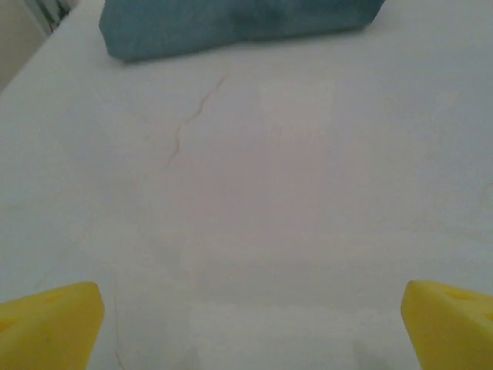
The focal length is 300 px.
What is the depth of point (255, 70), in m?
0.246
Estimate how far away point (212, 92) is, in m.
0.236
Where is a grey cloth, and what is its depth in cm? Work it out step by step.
Location: (141, 30)
Opposite edges: (101, 30), (343, 30)
Apparent span = 343 − 101 = 242 px
True span ≈ 20.5 cm
Distance from the camera = focal length × true span ÷ apparent span = 300 × 20.5 ÷ 242 = 25.4 cm
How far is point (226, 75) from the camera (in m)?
0.247
